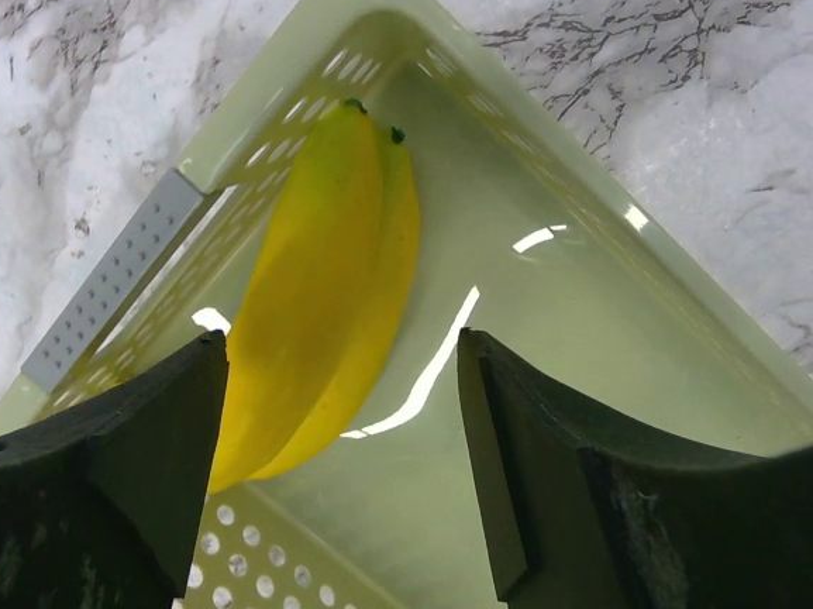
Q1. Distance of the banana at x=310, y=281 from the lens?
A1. That's 15.5 cm.

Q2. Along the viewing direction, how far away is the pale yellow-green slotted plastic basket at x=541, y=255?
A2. About 20.5 cm.

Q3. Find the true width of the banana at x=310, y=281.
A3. I'd estimate 3.5 cm.

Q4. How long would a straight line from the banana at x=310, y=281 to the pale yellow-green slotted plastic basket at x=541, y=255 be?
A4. That's roughly 9.5 cm.

